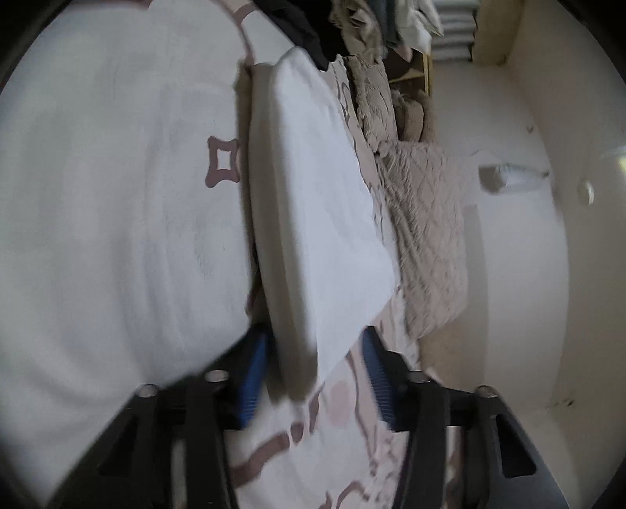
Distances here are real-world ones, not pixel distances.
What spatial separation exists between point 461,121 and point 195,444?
1.465 meters

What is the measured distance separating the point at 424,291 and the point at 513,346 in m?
0.897

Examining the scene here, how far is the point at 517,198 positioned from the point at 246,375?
1406 mm

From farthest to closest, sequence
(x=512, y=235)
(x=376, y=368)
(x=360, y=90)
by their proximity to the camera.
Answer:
1. (x=512, y=235)
2. (x=360, y=90)
3. (x=376, y=368)

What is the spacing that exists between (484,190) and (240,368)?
1331mm

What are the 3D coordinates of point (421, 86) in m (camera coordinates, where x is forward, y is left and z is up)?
(0.818, -0.497, 0.845)

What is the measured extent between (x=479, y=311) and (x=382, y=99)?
1.113m

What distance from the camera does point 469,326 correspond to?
107.9 centimetres

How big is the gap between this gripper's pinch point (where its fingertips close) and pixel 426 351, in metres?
0.915

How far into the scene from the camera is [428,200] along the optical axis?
73.4 cm

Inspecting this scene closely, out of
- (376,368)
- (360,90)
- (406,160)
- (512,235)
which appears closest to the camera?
(376,368)

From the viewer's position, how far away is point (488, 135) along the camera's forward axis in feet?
2.951

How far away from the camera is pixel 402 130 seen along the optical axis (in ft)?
2.646

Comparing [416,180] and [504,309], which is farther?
[504,309]

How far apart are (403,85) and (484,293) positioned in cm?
110.2

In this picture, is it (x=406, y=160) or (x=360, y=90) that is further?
(x=406, y=160)

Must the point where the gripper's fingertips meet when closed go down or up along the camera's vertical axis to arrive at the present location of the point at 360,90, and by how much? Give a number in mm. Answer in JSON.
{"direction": "up", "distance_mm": 486}

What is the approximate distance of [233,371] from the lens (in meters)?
0.071

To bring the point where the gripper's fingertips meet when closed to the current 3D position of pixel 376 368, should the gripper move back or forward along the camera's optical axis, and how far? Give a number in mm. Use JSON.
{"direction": "back", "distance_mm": 41}

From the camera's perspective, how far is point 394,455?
335mm

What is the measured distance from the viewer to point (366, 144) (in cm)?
49.7

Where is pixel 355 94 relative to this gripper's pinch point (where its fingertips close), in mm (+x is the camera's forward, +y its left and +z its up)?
(367, -101, 474)

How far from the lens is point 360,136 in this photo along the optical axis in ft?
1.354

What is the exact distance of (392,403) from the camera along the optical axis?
2.62 inches

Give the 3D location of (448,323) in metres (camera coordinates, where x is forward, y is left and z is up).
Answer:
(0.919, -0.577, -0.247)

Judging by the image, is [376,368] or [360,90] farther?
[360,90]

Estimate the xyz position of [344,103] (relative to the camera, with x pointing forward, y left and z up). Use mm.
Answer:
(347, -50, 281)
